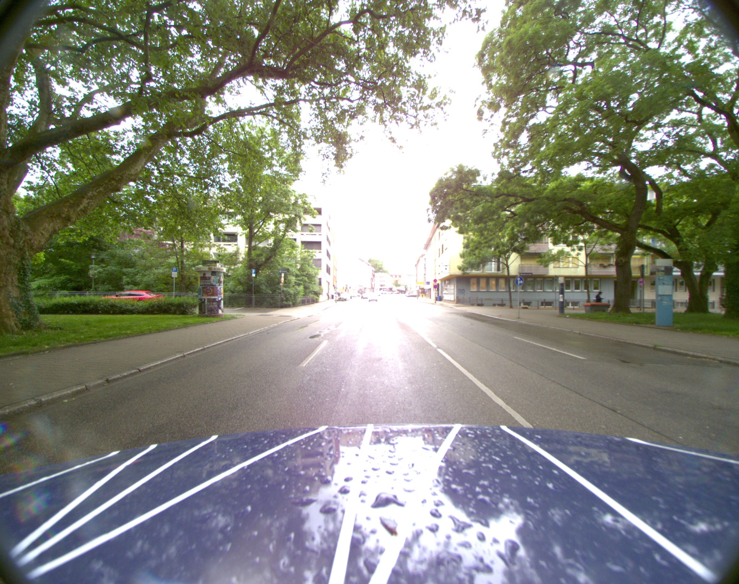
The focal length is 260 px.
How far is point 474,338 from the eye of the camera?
363 inches

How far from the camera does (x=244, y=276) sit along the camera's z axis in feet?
86.3

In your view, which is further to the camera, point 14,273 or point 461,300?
point 461,300

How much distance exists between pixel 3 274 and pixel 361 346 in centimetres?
965

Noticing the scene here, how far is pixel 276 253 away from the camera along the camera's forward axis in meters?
25.7

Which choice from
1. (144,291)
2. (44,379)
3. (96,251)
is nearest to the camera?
(44,379)

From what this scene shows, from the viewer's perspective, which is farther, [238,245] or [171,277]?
[238,245]

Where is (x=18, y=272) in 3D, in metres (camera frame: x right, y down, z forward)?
(-9.66, -0.62, 7.12)

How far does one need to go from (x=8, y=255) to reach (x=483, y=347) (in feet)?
43.7

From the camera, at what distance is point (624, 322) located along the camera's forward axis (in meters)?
12.3

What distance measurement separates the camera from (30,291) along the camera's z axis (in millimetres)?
7437

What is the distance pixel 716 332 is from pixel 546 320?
21.1ft

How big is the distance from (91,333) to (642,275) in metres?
28.7

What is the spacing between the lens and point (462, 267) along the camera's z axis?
29462 mm

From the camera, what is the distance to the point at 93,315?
15906mm

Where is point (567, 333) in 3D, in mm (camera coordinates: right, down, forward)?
(8258, 1609, 10884)

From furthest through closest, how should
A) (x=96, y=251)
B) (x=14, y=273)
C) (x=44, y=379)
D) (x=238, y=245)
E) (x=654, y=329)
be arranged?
1. (x=238, y=245)
2. (x=96, y=251)
3. (x=654, y=329)
4. (x=14, y=273)
5. (x=44, y=379)

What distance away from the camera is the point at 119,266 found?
26582 mm

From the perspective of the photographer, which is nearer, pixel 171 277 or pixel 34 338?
pixel 34 338

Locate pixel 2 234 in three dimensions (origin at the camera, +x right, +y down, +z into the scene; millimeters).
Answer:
(-9678, -1590, 6817)

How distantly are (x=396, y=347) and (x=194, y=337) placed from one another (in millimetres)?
7310

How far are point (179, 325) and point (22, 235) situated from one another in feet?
17.2

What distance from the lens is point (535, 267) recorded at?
3310 centimetres
